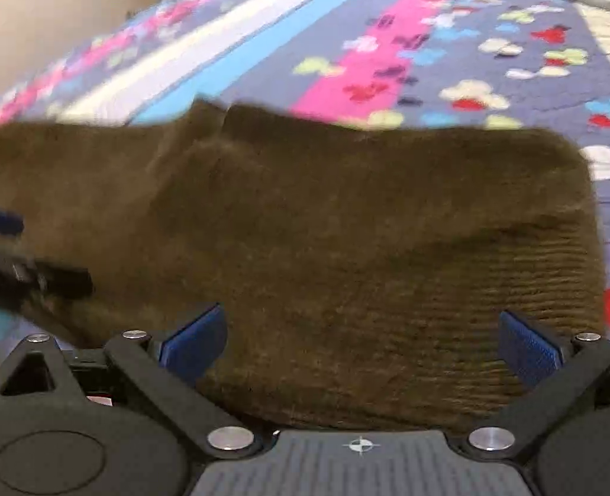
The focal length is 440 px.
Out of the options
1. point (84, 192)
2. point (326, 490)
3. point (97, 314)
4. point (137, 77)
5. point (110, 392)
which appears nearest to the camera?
point (326, 490)

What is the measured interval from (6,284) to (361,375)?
0.241 m

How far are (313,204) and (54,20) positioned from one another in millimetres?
2092

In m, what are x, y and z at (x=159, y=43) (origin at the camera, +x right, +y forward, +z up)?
(-0.322, 0.837, 0.422)

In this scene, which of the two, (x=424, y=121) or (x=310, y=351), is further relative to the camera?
(x=424, y=121)

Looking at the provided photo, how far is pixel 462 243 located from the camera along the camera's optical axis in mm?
238

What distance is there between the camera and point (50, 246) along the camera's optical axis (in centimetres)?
31.8

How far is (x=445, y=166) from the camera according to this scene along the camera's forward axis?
27.6 cm

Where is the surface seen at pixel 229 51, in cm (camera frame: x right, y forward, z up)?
(-13.2, 68.0, 32.1)

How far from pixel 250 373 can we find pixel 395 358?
7.2 cm

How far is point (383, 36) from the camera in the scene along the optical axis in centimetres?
64.5

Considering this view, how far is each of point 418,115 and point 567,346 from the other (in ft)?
1.218

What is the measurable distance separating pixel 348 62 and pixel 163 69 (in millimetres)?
322

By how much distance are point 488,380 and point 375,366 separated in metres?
0.054

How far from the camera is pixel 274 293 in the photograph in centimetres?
25.1

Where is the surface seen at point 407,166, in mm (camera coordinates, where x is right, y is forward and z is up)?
(68, 288, 55)

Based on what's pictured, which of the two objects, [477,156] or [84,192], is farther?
[84,192]

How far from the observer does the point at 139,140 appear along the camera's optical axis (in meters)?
0.413

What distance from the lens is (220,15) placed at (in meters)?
0.947

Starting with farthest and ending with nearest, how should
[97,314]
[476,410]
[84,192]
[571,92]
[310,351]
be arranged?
[571,92], [84,192], [97,314], [310,351], [476,410]

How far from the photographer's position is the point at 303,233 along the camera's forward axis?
0.913 ft

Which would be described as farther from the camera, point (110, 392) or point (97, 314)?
point (97, 314)

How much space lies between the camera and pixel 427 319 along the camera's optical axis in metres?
0.220
